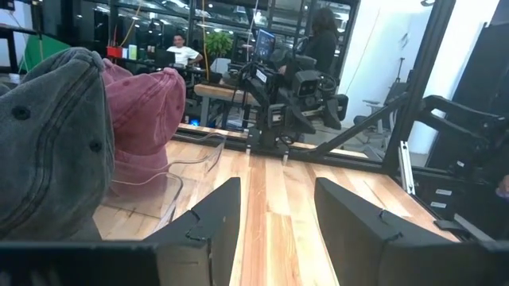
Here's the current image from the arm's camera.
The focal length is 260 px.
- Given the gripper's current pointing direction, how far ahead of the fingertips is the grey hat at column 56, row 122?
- 9.1cm
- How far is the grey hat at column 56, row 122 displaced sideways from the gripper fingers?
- 16.2cm to the left
